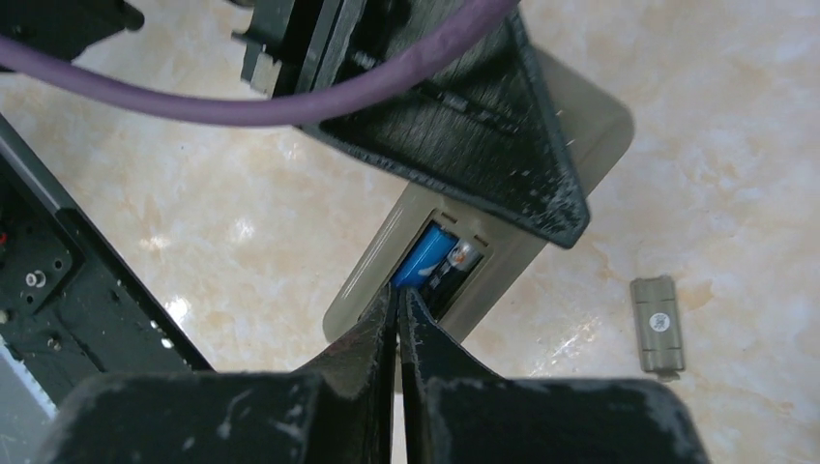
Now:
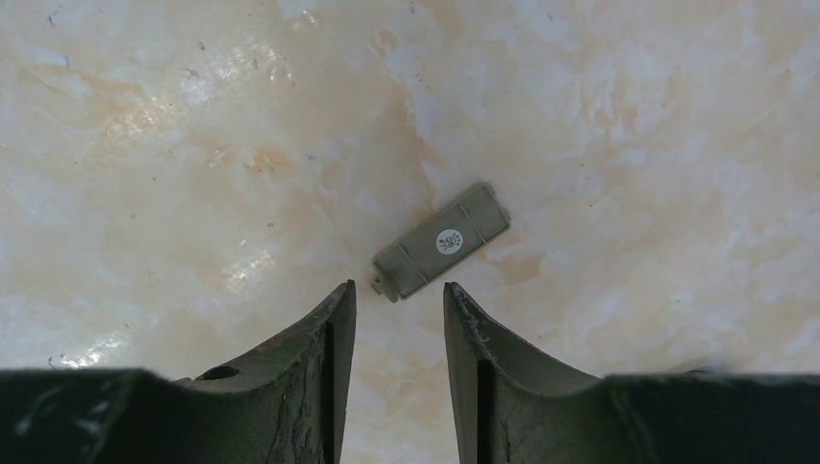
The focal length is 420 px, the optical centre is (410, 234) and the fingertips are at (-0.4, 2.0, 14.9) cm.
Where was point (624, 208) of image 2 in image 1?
[763, 230]
